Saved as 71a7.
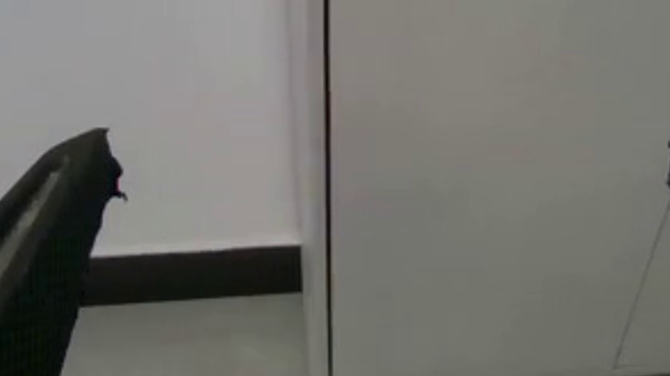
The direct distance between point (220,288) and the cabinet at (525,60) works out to 0.450 metres.
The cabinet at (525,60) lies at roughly 0.384 metres from the camera.
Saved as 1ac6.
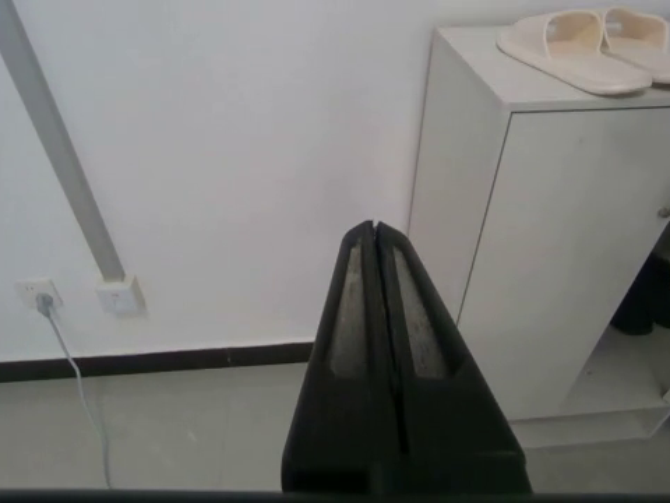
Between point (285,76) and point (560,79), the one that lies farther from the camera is point (285,76).
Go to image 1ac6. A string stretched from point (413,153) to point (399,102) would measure 0.079 metres.
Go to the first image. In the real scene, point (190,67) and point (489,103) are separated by 0.299 metres, point to point.
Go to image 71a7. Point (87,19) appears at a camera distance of 0.581 metres.
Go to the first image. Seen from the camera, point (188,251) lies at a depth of 0.714 metres.
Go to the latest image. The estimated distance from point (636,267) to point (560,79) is 0.263 metres.
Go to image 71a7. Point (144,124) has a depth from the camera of 0.637 metres.
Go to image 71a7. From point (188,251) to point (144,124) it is 0.141 metres.
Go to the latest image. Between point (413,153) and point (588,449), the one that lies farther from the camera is point (588,449).
